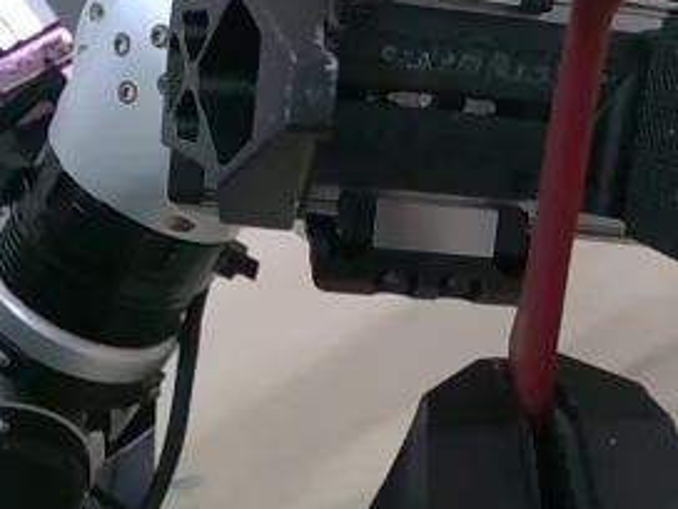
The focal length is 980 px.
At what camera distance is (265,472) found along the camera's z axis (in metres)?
0.381

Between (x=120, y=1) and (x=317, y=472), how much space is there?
191 mm

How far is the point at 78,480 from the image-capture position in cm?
29.4

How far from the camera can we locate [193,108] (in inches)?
5.46

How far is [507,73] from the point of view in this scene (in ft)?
0.466

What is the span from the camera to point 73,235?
0.880 ft

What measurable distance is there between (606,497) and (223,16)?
85 millimetres

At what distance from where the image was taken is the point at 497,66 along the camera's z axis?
0.142 metres

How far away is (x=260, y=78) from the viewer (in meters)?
0.119

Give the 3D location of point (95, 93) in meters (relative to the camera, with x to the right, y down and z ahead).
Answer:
(-0.060, -0.040, 0.250)

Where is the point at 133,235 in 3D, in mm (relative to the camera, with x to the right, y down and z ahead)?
(-54, -5, 265)

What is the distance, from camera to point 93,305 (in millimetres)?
277

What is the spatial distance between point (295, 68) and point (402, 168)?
0.041 meters

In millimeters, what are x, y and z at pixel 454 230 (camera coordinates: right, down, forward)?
(18, -4, 153)

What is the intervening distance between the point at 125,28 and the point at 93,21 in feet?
0.042

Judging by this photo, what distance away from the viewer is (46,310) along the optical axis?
27.9cm

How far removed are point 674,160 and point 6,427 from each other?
21.1 centimetres

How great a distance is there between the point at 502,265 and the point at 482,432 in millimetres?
83
